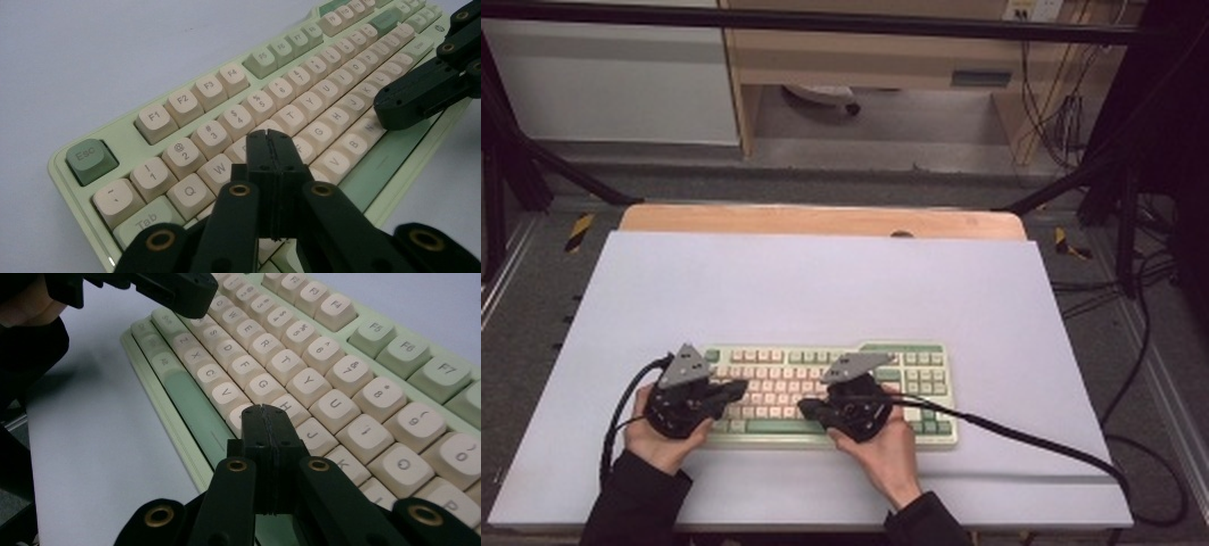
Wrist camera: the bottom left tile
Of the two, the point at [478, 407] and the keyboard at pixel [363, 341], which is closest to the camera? the point at [478, 407]
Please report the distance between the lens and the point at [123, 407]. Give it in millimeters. 185 mm
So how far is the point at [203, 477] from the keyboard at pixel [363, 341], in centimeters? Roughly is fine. 11 cm
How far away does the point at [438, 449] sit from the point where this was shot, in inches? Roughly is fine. 4 in
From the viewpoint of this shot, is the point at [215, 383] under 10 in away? yes
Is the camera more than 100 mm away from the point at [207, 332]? yes
